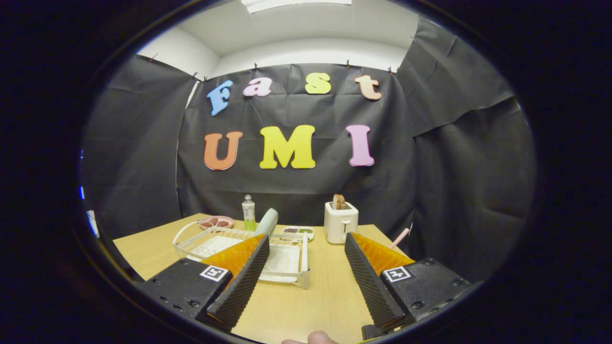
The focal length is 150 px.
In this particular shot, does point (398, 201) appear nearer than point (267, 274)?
No

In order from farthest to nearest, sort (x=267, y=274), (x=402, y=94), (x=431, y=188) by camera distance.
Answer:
1. (x=402, y=94)
2. (x=431, y=188)
3. (x=267, y=274)

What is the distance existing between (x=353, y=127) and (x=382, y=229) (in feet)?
2.613

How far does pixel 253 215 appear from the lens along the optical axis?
655mm

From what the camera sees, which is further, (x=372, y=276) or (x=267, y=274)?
(x=267, y=274)

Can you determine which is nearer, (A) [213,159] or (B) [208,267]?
(B) [208,267]

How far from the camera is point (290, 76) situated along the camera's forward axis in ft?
2.987

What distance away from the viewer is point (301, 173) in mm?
909

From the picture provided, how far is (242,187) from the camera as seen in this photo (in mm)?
894

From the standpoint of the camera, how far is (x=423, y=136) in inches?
29.48

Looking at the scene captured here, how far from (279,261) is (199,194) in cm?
84.0

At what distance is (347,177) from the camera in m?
0.910

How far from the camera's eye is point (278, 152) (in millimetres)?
908

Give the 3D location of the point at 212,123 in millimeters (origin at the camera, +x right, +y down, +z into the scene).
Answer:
(-713, -440, 884)

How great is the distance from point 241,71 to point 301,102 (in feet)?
2.263

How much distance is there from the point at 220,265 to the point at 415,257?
113.0 centimetres

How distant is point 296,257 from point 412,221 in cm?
86.4

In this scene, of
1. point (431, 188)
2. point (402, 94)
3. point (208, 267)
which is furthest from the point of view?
point (402, 94)

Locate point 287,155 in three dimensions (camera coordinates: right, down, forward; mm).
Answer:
(-140, -140, 909)

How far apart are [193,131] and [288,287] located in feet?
4.069

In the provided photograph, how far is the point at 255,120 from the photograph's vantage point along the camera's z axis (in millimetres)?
902

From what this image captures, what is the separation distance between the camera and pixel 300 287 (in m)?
0.281

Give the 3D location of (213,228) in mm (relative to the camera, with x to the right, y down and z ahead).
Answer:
(-397, 248, 502)
